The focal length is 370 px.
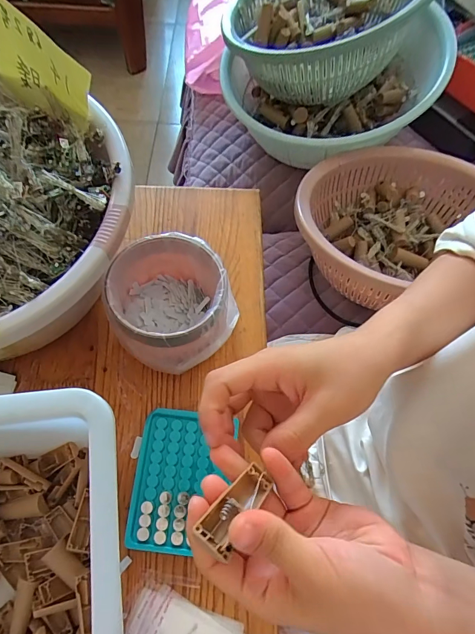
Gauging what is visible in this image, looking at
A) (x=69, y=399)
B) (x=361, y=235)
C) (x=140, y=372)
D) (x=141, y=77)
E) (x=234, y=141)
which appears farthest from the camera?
(x=141, y=77)

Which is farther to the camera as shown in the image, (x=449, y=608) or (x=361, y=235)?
(x=361, y=235)

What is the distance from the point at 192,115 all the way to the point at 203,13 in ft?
0.736

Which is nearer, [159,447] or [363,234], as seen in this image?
[159,447]

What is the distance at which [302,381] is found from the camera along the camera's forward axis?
0.212 m

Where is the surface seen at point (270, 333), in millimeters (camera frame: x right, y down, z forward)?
(45, 28, 552)

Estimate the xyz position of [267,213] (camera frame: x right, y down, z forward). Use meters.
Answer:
(0.046, -0.169, 0.669)

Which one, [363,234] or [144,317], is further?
[363,234]

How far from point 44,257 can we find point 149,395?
17.1 centimetres

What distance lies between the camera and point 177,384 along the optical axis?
40.2 cm

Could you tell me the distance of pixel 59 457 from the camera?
1.035 ft

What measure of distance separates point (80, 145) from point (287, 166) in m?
0.399

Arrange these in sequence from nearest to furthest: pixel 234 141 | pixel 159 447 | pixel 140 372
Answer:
pixel 159 447, pixel 140 372, pixel 234 141

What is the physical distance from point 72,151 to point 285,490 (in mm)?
348

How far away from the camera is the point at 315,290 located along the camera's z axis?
0.574 m

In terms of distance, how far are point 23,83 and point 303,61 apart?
341 millimetres

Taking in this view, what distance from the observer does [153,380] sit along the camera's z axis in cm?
39.9

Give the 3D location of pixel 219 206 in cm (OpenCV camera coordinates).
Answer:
(-2.7, -14.2, 51.9)

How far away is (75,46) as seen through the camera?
1382 mm

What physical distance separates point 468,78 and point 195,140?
449 mm

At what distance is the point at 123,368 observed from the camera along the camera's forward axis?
0.399 metres

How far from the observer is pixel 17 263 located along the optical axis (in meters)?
0.326

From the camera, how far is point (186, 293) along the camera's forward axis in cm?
43.3
